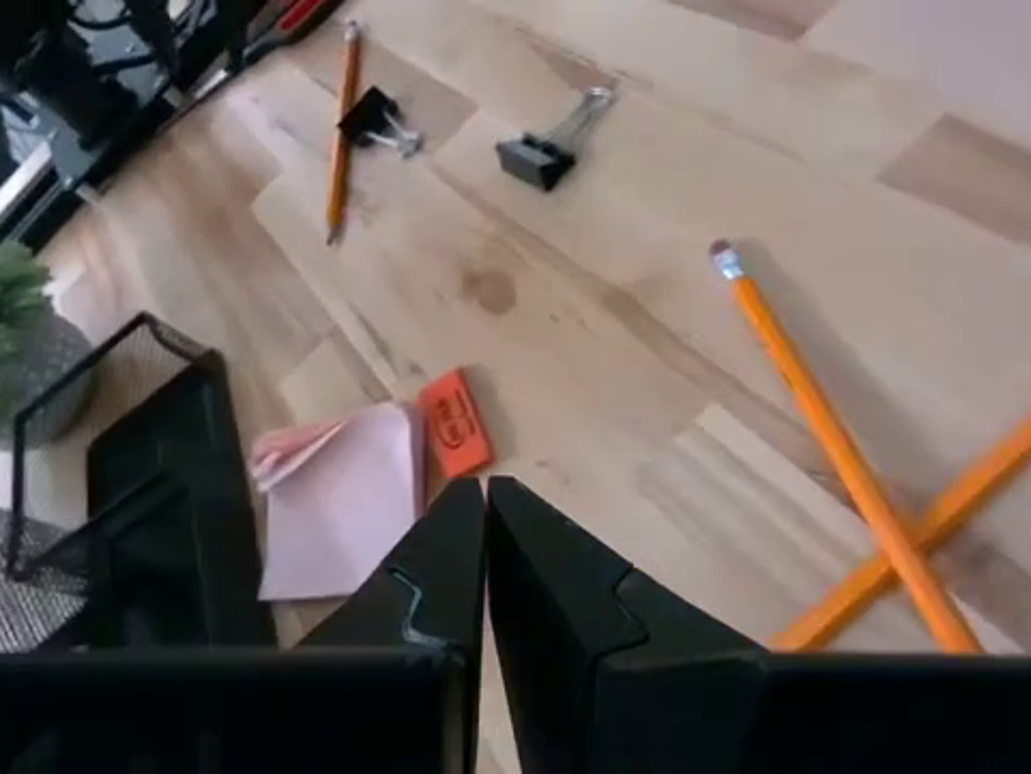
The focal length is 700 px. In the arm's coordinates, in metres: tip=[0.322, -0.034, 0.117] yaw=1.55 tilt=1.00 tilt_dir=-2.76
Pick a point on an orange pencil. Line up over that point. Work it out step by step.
Orange pencil: at (344, 153)
Going straight down, the gripper lands at: (707, 650)
Gap right in the image ≈ -0.146 m
Gap up in the image ≈ 0.292 m
Image right, in the arm's axes = (cos(yaw), sin(yaw)) = (cos(1.55), sin(1.55)) = (0.021, 1.000)
Image up, in the arm's axes = (-sin(yaw), cos(yaw)) = (-1.000, 0.021)
Move = gap right × image right + gap up × image up = -0.146 × (0.021, 1.000) + 0.292 × (-1.000, 0.021) = (-0.295, -0.140) m
New position = tip + move = (0.322, -0.034) + (-0.295, -0.140) = (0.027, -0.174) m
Distance to move = √((-0.295)² + (-0.140)²) = 0.327 m
Lined up to begin with (within 0.02 m)? 0.327 ≥ 0.02, so no
